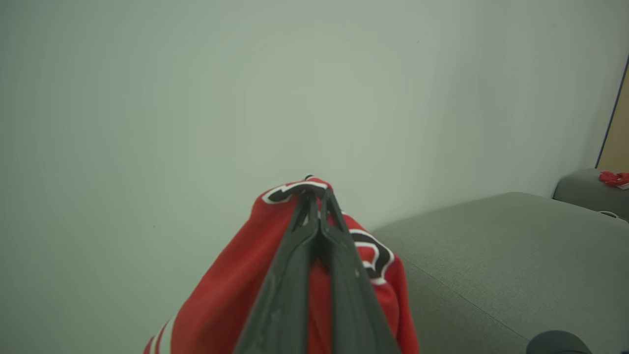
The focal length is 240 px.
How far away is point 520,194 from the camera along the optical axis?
1121mm

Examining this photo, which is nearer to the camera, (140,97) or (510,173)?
(140,97)

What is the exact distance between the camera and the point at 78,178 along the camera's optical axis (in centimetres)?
37.3

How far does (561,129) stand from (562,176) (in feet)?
1.579

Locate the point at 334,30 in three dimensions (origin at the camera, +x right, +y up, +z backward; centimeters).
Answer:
(4.4, 34.7, -51.9)

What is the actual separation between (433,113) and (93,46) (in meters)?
0.820

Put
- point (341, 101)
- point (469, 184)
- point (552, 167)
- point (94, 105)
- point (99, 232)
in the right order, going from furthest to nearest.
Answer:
point (552, 167), point (469, 184), point (341, 101), point (99, 232), point (94, 105)

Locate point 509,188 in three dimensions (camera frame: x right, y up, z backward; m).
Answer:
(1.018, -0.008, -1.215)

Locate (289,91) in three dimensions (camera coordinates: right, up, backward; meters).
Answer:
(-0.056, 0.205, -0.511)

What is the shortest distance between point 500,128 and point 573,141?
1.191 metres

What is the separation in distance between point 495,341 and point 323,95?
59.5cm

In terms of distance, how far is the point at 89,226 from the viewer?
1.307ft

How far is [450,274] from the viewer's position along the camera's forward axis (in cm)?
51.2

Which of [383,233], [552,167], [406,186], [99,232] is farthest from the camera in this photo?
[552,167]

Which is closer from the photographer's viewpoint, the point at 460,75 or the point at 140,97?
the point at 140,97

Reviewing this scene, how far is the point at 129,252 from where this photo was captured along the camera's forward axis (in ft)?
1.448

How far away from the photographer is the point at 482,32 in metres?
0.744

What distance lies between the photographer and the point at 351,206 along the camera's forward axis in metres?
0.694

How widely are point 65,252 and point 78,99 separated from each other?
26.3 centimetres

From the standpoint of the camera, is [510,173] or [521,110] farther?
[510,173]

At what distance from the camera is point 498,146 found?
1.018 m

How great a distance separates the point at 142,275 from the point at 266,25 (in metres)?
0.552

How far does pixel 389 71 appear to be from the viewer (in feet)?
2.035
